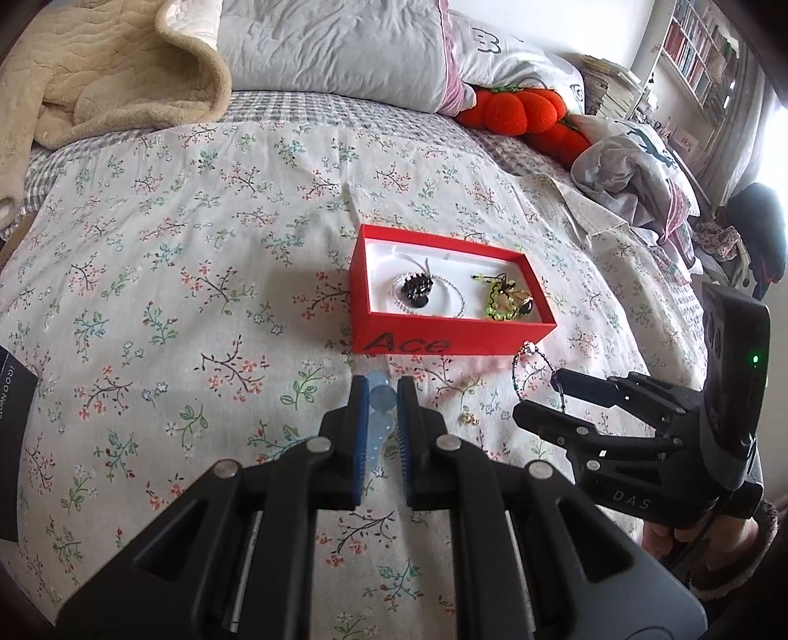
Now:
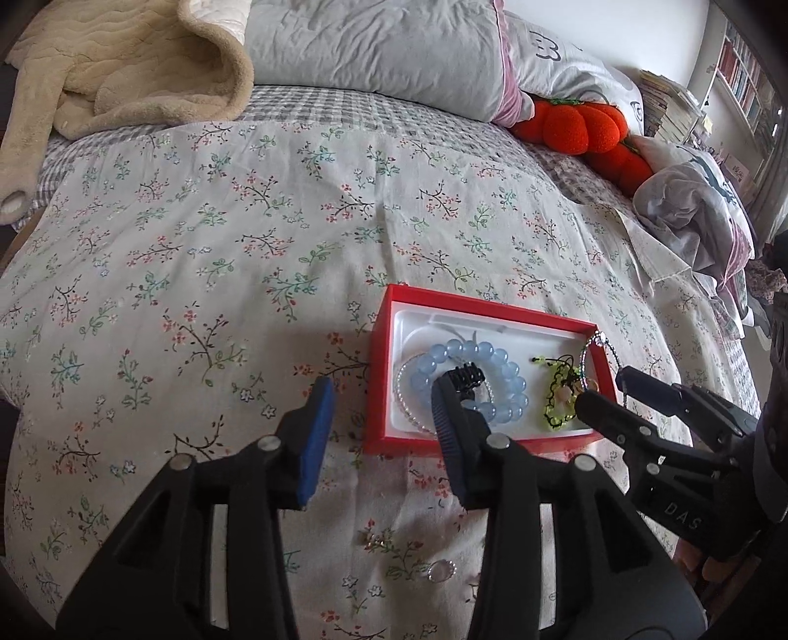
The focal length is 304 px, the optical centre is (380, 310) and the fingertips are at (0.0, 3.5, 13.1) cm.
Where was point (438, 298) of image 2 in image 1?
[399, 233]
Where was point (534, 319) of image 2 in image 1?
[473, 249]
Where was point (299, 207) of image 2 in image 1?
[279, 189]
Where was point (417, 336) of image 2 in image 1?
[385, 263]
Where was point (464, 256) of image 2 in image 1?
[415, 218]
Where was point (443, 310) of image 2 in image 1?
[402, 243]
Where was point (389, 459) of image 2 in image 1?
[373, 357]
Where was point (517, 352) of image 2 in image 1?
[460, 272]
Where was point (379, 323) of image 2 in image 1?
[355, 261]
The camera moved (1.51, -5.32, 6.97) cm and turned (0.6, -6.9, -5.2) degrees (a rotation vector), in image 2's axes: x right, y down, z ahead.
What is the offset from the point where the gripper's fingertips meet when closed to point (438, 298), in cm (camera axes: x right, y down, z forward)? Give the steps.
In image 1: (399, 233)
Lens distortion: small
Without the rotation = (399, 233) rotated by (-0.6, 6.9, 5.2) degrees = (443, 239)
Shift in y = 239 - 298 = -59 px
Pixels from centre = 239 - 310 = -71 px
Depth = (focal length * move down - pixels from centre * move ahead) / shift = (304 * (-5.32) - (-71) * 6.97) / (-59) = (-1617.28 - (-494.87)) / (-59) = -1122.41 / (-59) = 19.0 cm
Right of the camera = (x - centre x) * depth / focal length = (438 - 380) * 19.0 / 304 = 3.6 cm
Down from the camera = (y - centre y) * depth / focal length = (298 - 310) * 19.0 / 304 = -0.8 cm
From the fingertips = (right, down, depth) - fingertips = (3.6, -0.8, 19.0) - (0.0, 3.5, 13.1) = (3.6, -4.3, 5.9) cm
Would the fingertips close on that exact spot? no
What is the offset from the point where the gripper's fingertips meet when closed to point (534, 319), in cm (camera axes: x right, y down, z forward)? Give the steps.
In image 1: (473, 249)
Lens distortion: too large to triangulate
Estimated depth: about 19.8 cm
Right of the camera: about 11.0 cm
Down from the camera: about 0.7 cm
From the fingertips = (right, down, depth) - fingertips = (11.0, 0.7, 19.8) - (0.0, 3.5, 13.1) = (11.0, -2.8, 6.7) cm
Would the fingertips close on that exact spot? no
